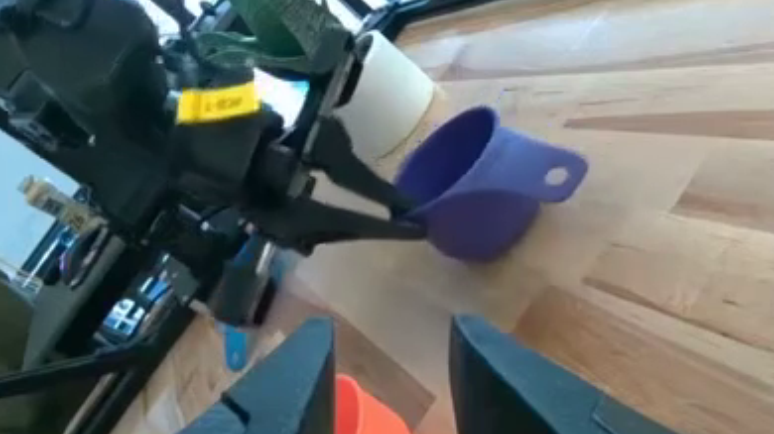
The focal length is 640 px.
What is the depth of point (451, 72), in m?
0.59
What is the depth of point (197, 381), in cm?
62.9
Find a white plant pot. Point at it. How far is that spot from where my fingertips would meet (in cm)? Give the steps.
Where the fingertips would meet: pixel (400, 341), depth ≈ 10.9 cm
White plant pot: pixel (384, 92), depth ≈ 56.4 cm
Forward = object depth - fingertip depth = 56.4 - 10.9 = 45.5 cm
Right of the fingertips ≈ 3.0 cm
Down from the fingertips ≈ -14.1 cm
Distance = sqrt(forward^2 + right^2 + down^2) = sqrt(45.5^2 + 3.0^2 + (-14.1)^2) = 47.7 cm
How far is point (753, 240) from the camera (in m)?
0.26
